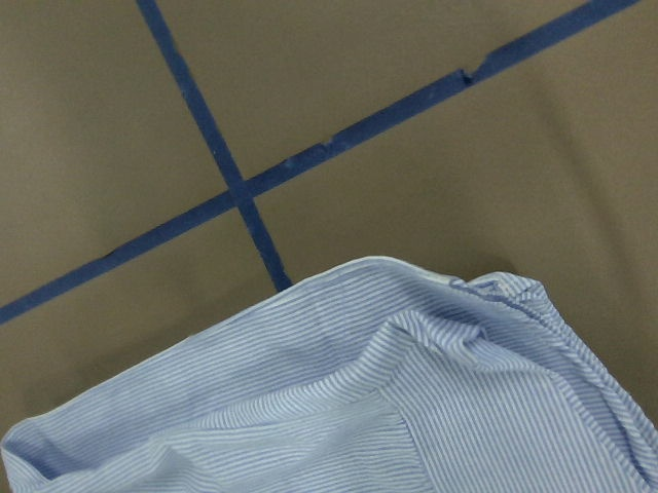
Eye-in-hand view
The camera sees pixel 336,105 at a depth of 9.0in.
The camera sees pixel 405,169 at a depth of 8.9in.
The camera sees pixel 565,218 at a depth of 8.3in.
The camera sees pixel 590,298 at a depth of 8.4in.
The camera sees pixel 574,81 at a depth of 8.0in.
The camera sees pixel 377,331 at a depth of 8.3in.
